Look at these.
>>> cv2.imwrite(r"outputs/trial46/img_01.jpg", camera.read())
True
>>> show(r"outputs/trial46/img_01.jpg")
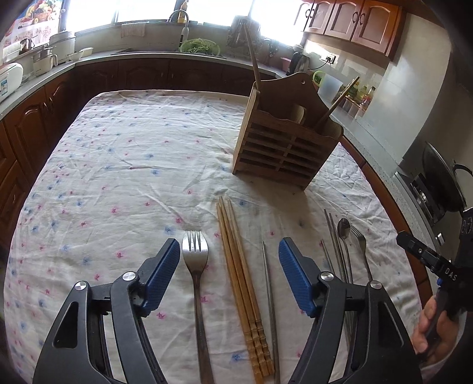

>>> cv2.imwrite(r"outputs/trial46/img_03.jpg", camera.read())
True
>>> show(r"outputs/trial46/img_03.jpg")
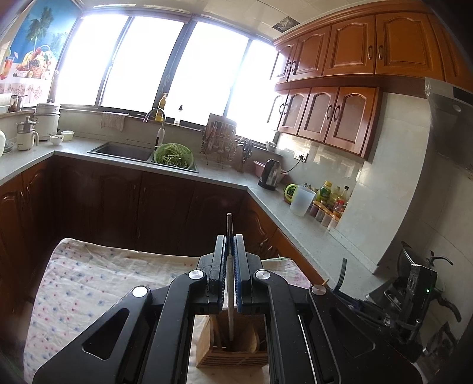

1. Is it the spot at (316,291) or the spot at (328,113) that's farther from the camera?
The spot at (328,113)
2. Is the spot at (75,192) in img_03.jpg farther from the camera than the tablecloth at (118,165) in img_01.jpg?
Yep
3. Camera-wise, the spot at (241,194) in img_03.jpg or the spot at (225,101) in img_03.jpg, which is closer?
The spot at (241,194) in img_03.jpg
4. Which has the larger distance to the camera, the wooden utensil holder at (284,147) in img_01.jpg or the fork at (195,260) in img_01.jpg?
The wooden utensil holder
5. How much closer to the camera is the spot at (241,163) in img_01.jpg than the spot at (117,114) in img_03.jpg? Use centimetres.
99.1 cm
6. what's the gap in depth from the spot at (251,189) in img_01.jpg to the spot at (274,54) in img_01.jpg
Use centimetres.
93.5 cm
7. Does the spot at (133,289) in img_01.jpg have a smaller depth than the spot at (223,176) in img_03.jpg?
Yep
